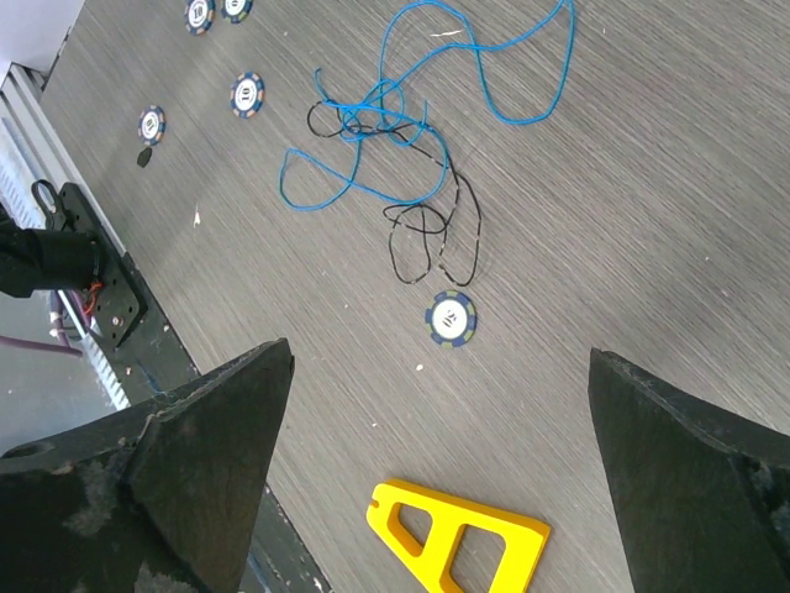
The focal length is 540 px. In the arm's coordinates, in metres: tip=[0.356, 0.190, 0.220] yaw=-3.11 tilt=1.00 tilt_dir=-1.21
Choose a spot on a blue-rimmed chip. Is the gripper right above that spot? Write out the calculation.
Blue-rimmed chip: pixel (449, 314)
Spot straight below the gripper: (593, 337)
Error right in the picture ≈ -0.100 m
Error up in the picture ≈ 0.014 m
Picture right, in the arm's axes = (cos(yaw), sin(yaw)) = (cos(-3.11), sin(-3.11)) = (-1.000, -0.032)
Picture up, in the arm's axes = (-sin(yaw), cos(yaw)) = (0.032, -1.000)
Move = error right × picture right + error up × picture up = -0.100 × (-1.000, -0.032) + 0.014 × (0.032, -1.000) = (0.100, -0.011) m
Target = tip + move = (0.356, 0.190) + (0.100, -0.011) = (0.456, 0.179) m
Length of the move = √(0.100² + (-0.011)²) = 0.101 m
Lined up (within 0.02 m)? 0.101 ≥ 0.02, so no
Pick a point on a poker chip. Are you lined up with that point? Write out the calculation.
Poker chip: pixel (246, 93)
Spot straight below the gripper: (593, 337)
Error right in the picture ≈ -0.302 m
Error up in the picture ≈ 0.212 m
Picture right, in the arm's axes = (cos(yaw), sin(yaw)) = (cos(-3.11), sin(-3.11)) = (-1.000, -0.032)
Picture up, in the arm's axes = (-sin(yaw), cos(yaw)) = (0.032, -1.000)
Move = error right × picture right + error up × picture up = -0.302 × (-1.000, -0.032) + 0.212 × (0.032, -1.000) = (0.309, -0.202) m
Target = tip + move = (0.356, 0.190) + (0.309, -0.202) = (0.665, -0.012) m
Length of the move = √(0.309² + (-0.202)²) = 0.369 m
Lined up (within 0.02 m)? 0.369 ≥ 0.02, so no
